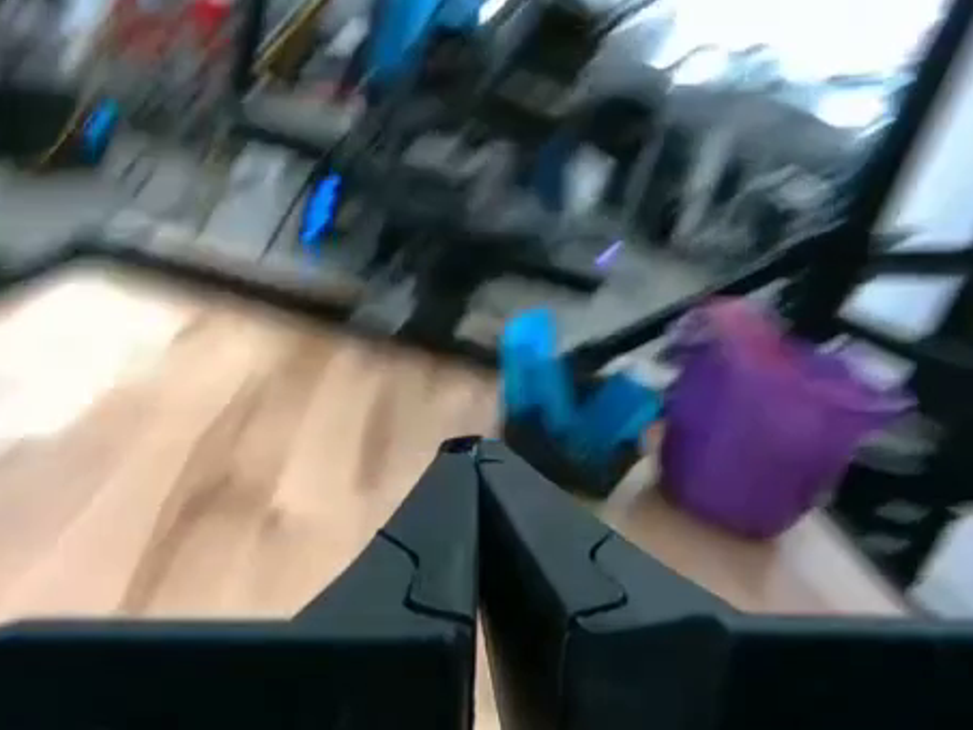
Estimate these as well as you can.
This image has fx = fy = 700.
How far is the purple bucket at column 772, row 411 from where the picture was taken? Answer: about 18.6 in
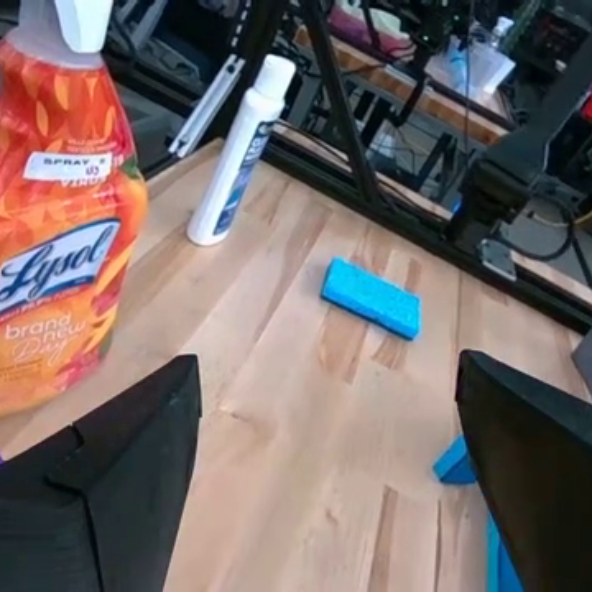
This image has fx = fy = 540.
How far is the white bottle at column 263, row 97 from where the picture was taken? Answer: about 17.5 in
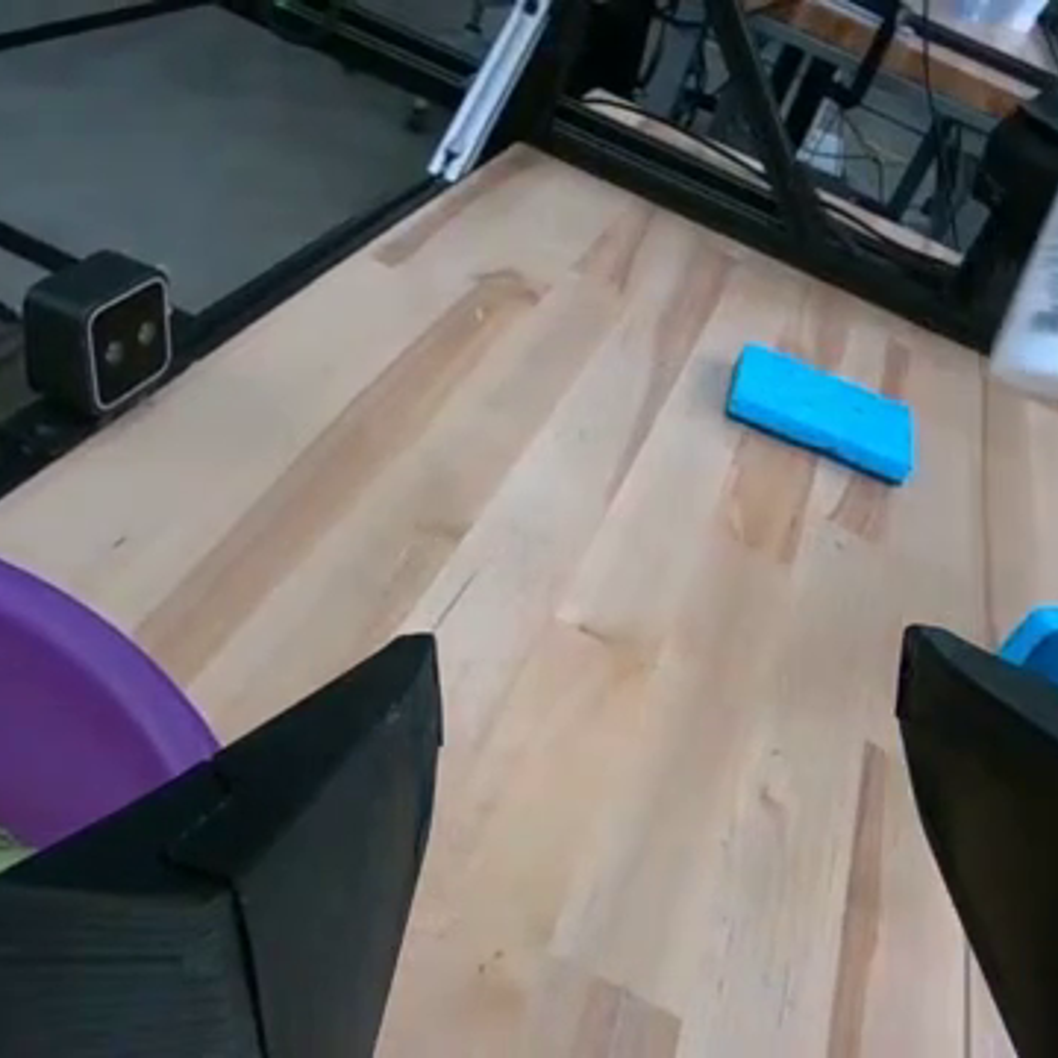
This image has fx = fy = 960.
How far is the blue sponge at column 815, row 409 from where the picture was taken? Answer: about 20.4 in
